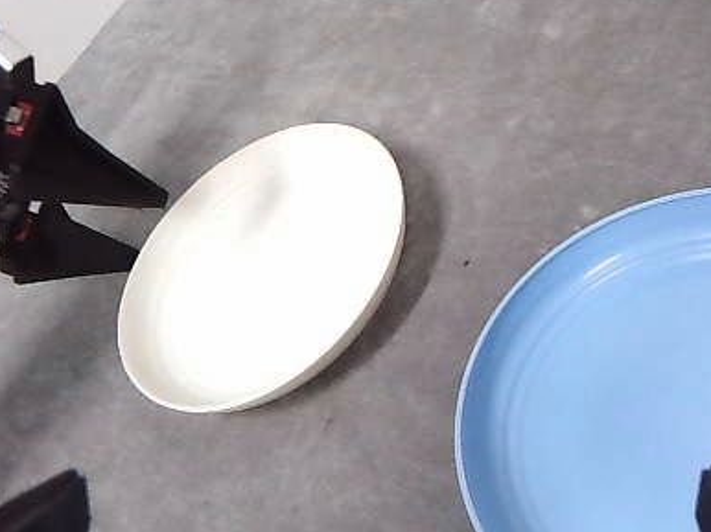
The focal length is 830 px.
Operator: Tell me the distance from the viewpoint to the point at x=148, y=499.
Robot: Approximately 46.2 centimetres
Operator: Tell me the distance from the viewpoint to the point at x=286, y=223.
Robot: Approximately 52.9 centimetres
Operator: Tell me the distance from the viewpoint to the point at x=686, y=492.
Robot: Approximately 31.3 centimetres
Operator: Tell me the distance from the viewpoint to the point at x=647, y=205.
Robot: Approximately 36.7 centimetres
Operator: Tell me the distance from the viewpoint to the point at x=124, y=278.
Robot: Approximately 59.1 centimetres
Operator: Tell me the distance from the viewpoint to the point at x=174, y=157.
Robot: Approximately 64.6 centimetres
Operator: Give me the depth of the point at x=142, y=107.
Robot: Approximately 71.0 centimetres
